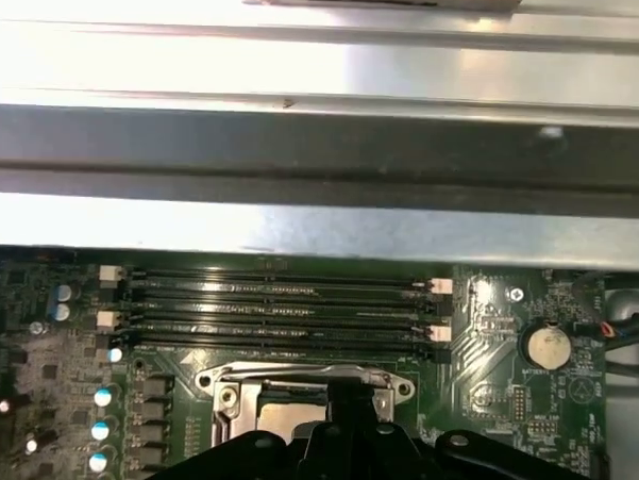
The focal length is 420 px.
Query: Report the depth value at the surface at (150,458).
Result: Roughly 19.1 cm
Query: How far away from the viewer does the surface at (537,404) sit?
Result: Roughly 19.7 cm
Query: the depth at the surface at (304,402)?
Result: Roughly 19.2 cm
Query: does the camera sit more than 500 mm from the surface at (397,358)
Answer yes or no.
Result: No
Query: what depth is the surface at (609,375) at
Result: Roughly 21.3 cm
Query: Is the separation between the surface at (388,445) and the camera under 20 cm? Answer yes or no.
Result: Yes
